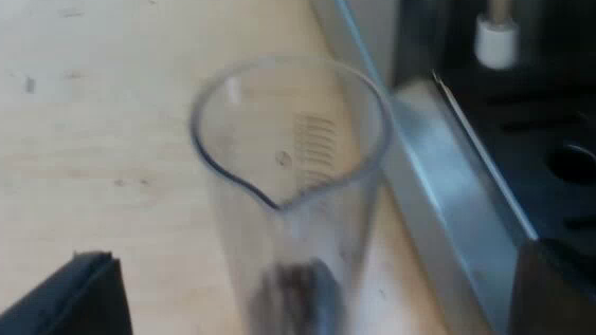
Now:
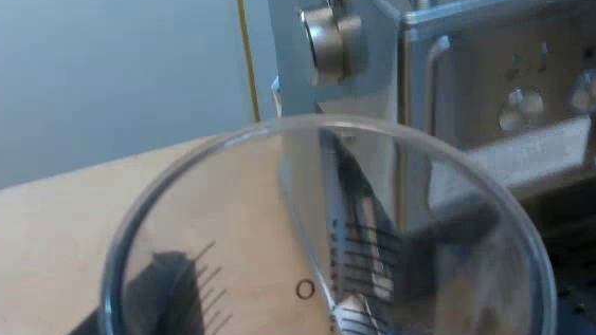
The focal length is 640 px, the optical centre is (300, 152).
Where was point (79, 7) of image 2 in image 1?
out of view
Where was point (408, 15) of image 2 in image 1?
out of view
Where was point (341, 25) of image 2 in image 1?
out of view
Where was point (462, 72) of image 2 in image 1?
out of view
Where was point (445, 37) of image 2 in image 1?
out of view
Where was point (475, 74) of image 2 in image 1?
out of view
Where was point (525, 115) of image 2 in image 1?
out of view
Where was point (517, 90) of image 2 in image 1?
out of view
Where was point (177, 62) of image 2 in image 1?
out of view
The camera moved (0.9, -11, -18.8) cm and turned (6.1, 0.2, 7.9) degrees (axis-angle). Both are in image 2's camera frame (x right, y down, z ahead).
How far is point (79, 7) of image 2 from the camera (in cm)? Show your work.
Match in image 1: out of view, so can't triangulate
Depth by eye ≈ 100.2 cm
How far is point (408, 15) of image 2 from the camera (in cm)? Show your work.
Match in image 1: out of view, so can't triangulate
Depth by eye ≈ 22.0 cm
